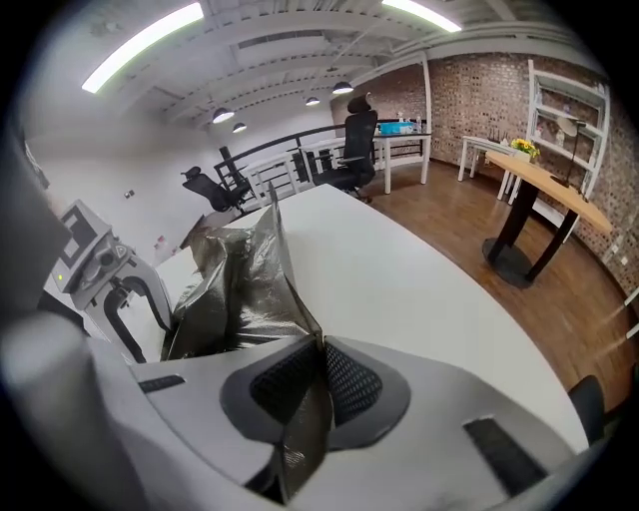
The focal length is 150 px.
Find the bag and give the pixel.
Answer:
(235, 294)

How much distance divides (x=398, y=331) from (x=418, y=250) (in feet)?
0.337

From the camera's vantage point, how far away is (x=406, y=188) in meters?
1.922

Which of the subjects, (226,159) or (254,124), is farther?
(254,124)

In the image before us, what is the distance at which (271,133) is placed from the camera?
4423mm

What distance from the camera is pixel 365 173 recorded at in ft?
4.085

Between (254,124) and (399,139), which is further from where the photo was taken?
(254,124)

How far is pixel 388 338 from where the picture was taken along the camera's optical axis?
0.348 ft

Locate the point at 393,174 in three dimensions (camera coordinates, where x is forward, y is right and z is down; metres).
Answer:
(2.420, 1.341, -1.535)

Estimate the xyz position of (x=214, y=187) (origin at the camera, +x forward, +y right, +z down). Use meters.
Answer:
(1.732, -1.517, -0.981)

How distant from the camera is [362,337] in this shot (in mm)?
113

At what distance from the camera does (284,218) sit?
0.289 m

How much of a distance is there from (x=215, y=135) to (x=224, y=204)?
474.3 centimetres

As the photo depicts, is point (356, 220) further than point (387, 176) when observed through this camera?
No

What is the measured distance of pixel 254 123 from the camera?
13.091 feet

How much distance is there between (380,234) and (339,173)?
1433 mm

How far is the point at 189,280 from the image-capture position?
22.3 centimetres

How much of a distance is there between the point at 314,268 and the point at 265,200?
8.680 ft
